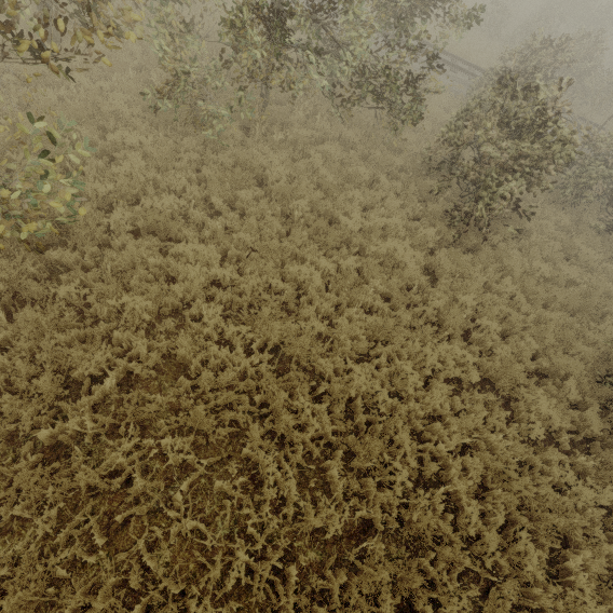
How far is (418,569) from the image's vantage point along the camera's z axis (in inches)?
196

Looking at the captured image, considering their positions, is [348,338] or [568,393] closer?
[348,338]

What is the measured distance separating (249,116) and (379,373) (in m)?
5.75

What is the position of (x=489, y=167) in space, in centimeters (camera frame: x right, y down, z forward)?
(471, -358, 863)

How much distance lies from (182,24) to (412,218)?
7.14 metres

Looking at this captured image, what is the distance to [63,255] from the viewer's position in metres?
5.92

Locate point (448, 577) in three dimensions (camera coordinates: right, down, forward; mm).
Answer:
(1866, 3548, 4606)

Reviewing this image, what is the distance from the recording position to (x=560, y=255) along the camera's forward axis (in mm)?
10031

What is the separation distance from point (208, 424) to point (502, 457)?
4.88 meters

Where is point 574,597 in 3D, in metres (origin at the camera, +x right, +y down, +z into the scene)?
(3.79, 4.10, 4.92)

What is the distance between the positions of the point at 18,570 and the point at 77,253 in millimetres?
4426

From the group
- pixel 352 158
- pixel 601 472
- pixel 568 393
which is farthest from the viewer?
pixel 352 158

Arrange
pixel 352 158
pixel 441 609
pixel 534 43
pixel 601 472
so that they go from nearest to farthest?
pixel 441 609 → pixel 601 472 → pixel 352 158 → pixel 534 43

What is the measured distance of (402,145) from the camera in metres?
11.3

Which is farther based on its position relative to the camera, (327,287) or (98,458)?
(327,287)

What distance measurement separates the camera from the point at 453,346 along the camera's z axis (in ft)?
23.3

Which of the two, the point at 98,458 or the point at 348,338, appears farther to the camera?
the point at 348,338

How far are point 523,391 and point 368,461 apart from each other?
390 cm

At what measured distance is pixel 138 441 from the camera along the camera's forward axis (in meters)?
4.92

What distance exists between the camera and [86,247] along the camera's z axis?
20.0 feet

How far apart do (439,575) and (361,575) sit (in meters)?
1.16

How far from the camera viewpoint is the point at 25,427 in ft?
14.8

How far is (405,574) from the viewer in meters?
4.61
